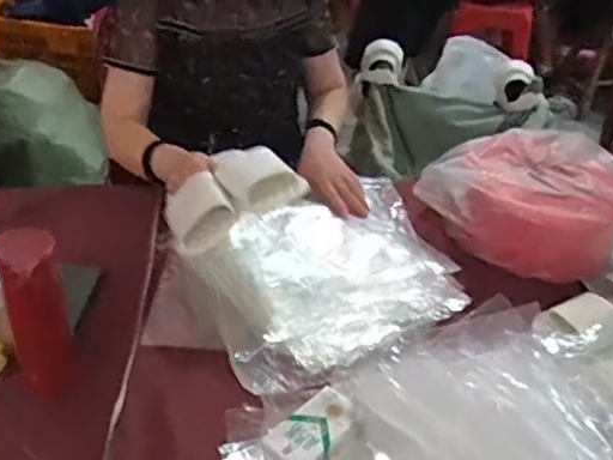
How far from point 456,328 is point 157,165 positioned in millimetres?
505

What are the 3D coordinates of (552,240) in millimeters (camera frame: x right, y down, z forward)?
(369, 15, 1047)

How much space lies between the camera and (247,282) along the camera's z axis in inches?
39.84

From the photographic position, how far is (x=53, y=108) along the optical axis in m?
1.901

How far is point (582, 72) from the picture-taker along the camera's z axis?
7.492 ft

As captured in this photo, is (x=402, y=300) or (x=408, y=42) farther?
(x=408, y=42)

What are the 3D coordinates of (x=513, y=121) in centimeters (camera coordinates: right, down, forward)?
(45.7, -24.0, 154.5)

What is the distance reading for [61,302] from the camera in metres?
0.826

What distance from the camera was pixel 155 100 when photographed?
48.50 inches

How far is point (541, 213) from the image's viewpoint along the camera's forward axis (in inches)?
41.27

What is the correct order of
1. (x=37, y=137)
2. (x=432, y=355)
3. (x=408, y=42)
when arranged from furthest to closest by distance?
(x=408, y=42) → (x=37, y=137) → (x=432, y=355)

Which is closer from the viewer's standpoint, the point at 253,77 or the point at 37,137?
the point at 253,77

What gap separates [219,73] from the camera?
46.98 inches

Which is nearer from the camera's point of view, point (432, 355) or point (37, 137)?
point (432, 355)

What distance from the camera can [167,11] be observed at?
1132 millimetres

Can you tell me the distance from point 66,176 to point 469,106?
1.120 meters

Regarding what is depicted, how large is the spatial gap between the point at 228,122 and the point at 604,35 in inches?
73.00

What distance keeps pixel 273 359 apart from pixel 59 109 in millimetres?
1288

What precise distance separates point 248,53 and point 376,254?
42.1 centimetres

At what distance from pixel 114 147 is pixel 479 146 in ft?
1.996

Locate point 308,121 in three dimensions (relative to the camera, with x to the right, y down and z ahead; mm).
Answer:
(3, -203, 1316)

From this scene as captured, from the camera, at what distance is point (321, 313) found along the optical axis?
961mm

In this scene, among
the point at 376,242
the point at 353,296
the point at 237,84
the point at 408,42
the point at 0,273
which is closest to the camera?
the point at 0,273
